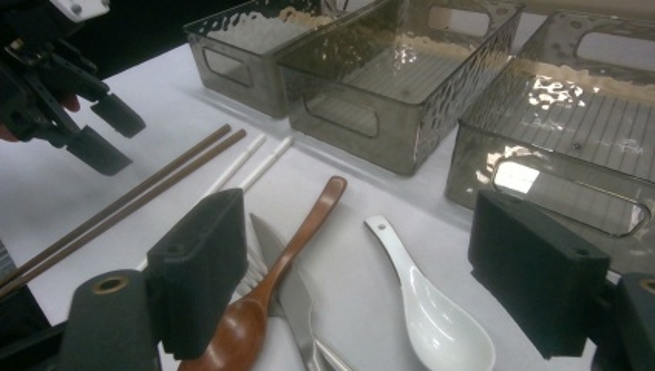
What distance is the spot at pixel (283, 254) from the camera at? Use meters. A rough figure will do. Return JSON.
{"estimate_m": 0.24}
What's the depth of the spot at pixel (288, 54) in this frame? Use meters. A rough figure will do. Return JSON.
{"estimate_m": 0.33}
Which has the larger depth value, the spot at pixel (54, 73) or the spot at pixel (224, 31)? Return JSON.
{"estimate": "spot at pixel (224, 31)"}
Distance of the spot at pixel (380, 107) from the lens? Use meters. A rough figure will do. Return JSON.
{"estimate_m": 0.27}
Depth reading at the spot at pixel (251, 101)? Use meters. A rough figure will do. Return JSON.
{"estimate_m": 0.40}
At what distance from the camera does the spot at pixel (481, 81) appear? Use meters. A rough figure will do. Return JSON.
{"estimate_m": 0.36}
